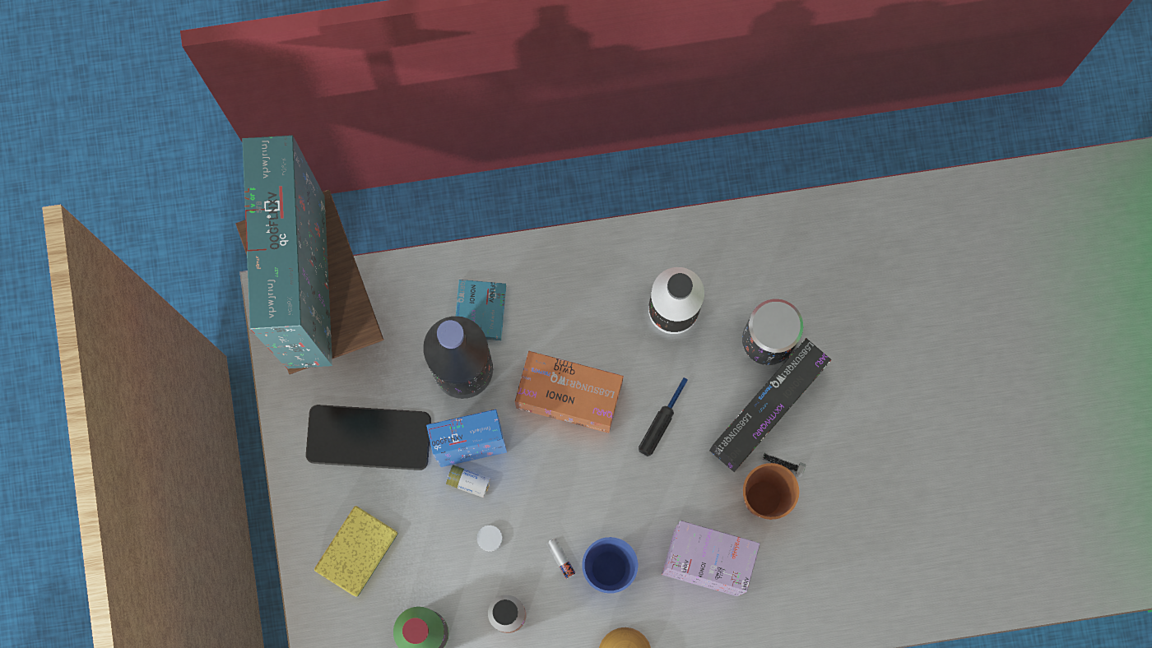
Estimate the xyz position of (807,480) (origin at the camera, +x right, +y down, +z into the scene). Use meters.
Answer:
(0.290, 0.196, 2.844)

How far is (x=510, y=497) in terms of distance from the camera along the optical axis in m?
2.840

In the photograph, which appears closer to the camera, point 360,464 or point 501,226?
point 360,464

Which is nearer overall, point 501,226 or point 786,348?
point 786,348

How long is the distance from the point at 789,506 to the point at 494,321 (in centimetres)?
43.8

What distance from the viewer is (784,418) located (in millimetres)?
2856

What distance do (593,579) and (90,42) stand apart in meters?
1.417

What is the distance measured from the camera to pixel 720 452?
2.784 meters

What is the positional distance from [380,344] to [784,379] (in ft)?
1.677

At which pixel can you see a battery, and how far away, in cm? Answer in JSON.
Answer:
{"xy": [468, 481], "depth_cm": 281.7}

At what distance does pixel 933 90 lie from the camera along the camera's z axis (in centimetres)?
355.5

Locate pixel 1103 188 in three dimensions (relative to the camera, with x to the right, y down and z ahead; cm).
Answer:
(67.2, -17.3, 290.1)

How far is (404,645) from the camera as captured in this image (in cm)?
267.7

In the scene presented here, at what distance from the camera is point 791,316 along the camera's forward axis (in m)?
2.752

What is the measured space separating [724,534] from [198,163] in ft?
4.397

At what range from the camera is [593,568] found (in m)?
2.823

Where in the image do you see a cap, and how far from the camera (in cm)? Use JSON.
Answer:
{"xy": [490, 538], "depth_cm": 281.4}

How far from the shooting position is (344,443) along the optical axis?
284.2 cm

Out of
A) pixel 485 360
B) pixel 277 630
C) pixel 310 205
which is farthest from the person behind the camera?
pixel 277 630
